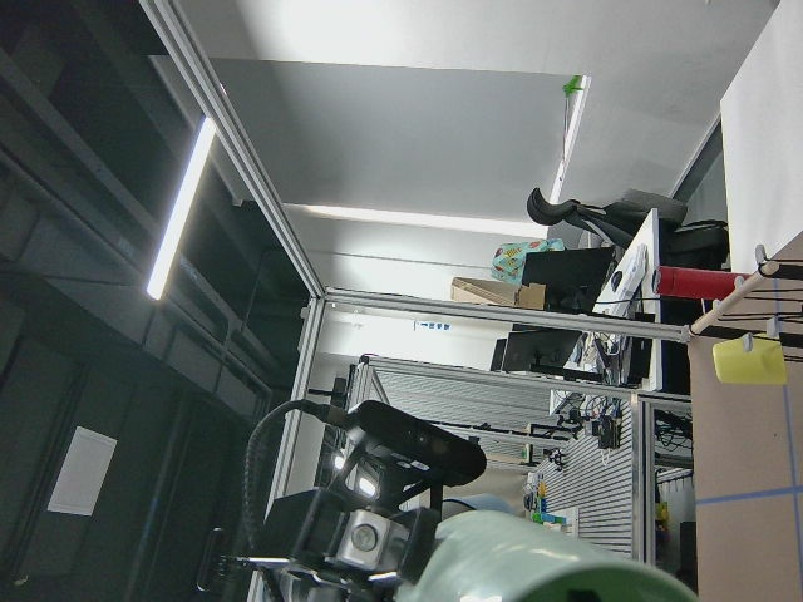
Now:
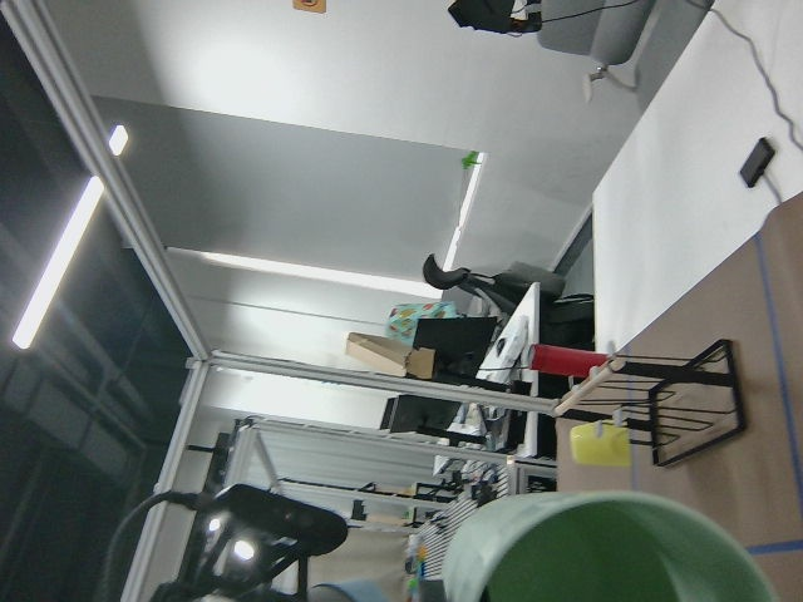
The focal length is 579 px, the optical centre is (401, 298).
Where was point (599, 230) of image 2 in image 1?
[728, 140]
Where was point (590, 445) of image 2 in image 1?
[737, 362]
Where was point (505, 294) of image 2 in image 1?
[619, 224]
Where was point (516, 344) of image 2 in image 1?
[634, 275]
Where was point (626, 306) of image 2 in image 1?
[768, 218]
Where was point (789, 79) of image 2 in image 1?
out of view
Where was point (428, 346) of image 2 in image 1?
[538, 282]
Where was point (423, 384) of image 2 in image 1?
[538, 313]
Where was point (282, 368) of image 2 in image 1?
[394, 303]
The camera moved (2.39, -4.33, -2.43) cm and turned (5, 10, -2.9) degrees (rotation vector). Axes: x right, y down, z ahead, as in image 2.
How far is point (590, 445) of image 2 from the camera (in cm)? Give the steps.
In image 1: (737, 362)
Lens distortion: small
Corrected for the turn = (737, 362) rotated by (-5, -10, 2.9) degrees = (612, 420)
Disparity in y = 420 - 445 = -25 px
Pixels from centre = 420 - 298 = 122 px
Depth = (focal length × move down - pixels from centre × move ahead) / disparity = (579 × (-4.33) - 122 × (-2.43)) / (-25) = (-2507.07 - (-296.46)) / (-25) = -2210.61 / (-25) = 88.4 cm
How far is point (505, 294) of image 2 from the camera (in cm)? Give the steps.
In image 1: (619, 224)
Lens distortion: small
Corrected for the turn = (619, 224) rotated by (-5, -10, 2.9) degrees = (511, 285)
Disparity in y = 285 - 294 = -9 px, too small to triangulate
Depth by eye ≈ 277.7 cm
